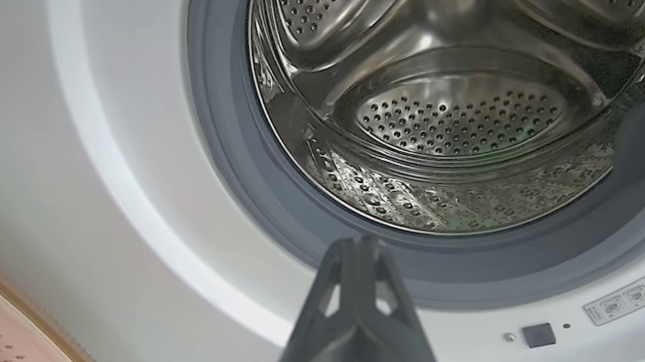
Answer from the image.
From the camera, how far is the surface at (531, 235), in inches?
Its depth is about 15.1 inches.
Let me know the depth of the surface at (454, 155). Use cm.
75.3 centimeters, roughly.
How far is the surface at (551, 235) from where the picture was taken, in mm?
That's 370 millimeters.
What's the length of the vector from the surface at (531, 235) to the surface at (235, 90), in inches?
roughly 10.0 inches
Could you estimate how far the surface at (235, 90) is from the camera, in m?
Looks like 0.354 meters.
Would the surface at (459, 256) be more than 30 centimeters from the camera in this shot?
yes
